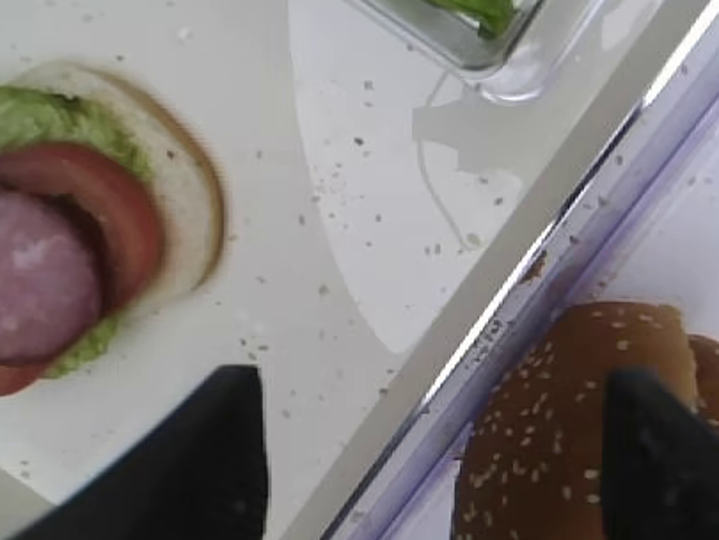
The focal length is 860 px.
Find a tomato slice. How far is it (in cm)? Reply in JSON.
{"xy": [59, 169], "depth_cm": 25.3}
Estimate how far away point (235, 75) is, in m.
0.271
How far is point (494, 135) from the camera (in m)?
0.263
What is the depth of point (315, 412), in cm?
29.2
